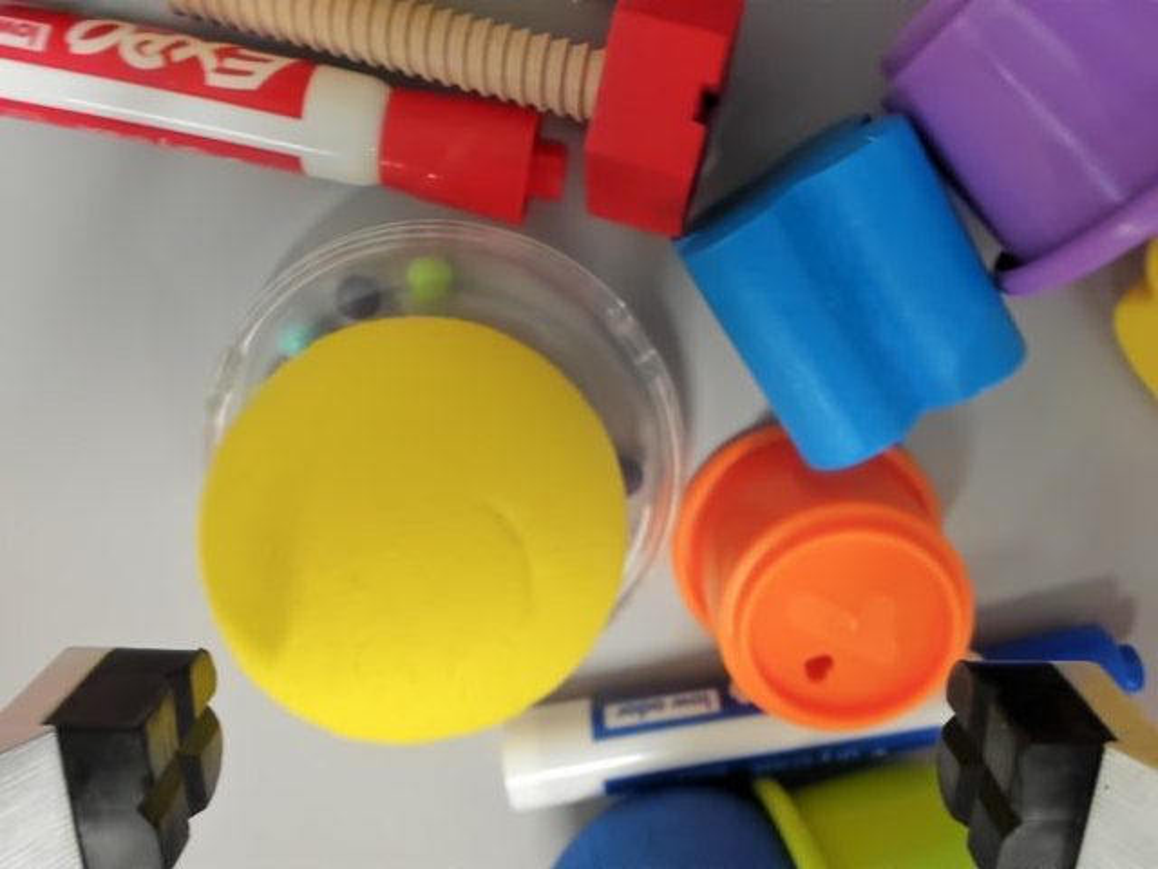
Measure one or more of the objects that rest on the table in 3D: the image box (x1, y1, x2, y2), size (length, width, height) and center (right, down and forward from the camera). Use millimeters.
blue plastic block: [677, 116, 1026, 469], [42, 35, 34], [41, -24, 148] mm

